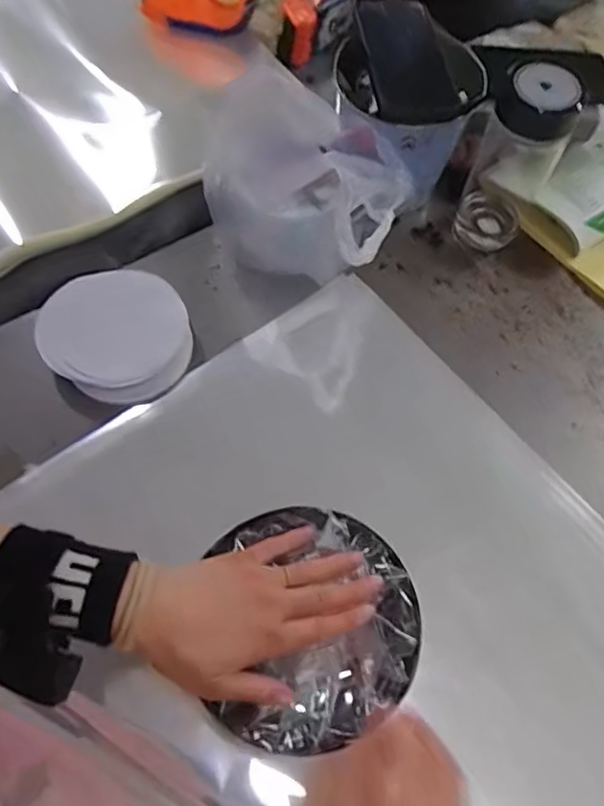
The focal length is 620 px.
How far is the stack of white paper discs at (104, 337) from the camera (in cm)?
62.6
